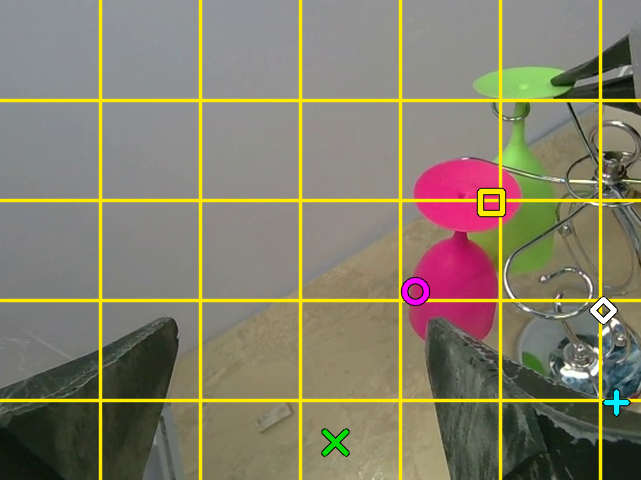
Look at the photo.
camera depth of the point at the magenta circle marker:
41.2cm
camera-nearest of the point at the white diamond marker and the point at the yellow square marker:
The point at the yellow square marker
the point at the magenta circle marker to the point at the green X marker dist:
29.4cm
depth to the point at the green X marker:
59.1cm
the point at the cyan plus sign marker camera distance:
48.7cm
